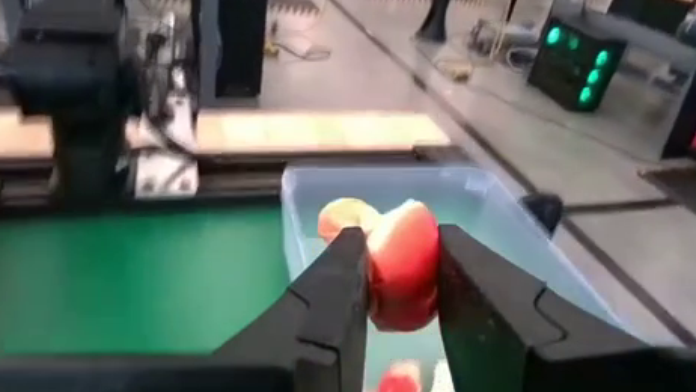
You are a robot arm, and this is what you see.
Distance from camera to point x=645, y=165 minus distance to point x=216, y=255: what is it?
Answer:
About 2.21m.
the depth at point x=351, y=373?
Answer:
About 0.08m.
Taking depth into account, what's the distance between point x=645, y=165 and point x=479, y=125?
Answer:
About 0.89m.
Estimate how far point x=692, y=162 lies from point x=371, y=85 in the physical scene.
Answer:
About 1.85m.
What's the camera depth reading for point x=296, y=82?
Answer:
About 2.78m.
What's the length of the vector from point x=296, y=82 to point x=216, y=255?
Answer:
About 2.47m.
